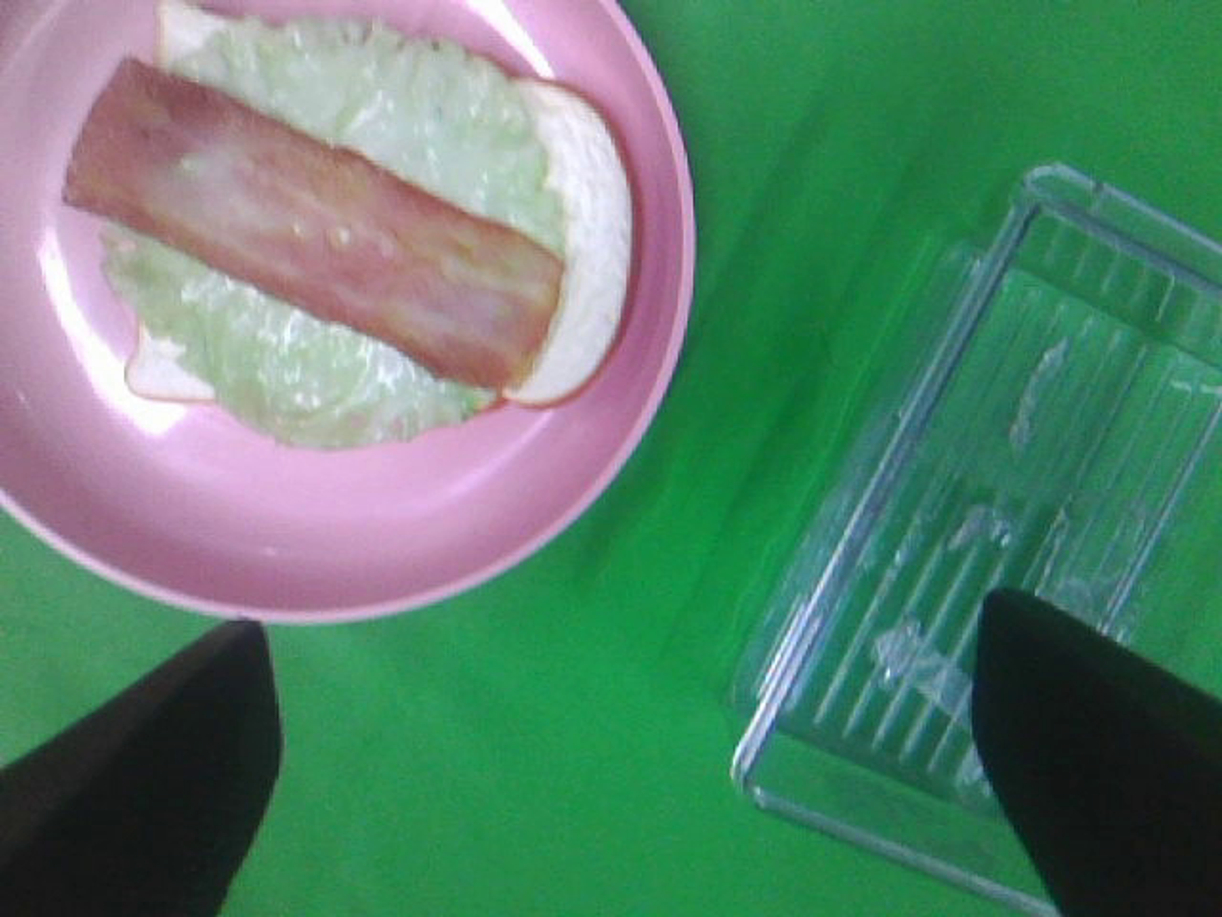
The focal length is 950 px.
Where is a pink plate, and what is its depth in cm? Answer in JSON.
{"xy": [218, 520], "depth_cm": 27.6}
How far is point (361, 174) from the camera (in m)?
0.25
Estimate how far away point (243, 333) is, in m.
0.26
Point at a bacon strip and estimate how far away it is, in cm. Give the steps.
Location: (294, 214)
Edge pixels: (283, 298), (352, 151)
Apparent size = sqrt((352 - 283)^2 + (298 - 151)^2) = 162 px
Actual size ≈ 4.3 cm
Distance from the camera = focal length * actual size / apparent size = 950 * 4.3 / 162 = 25.2 cm
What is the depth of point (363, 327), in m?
0.26
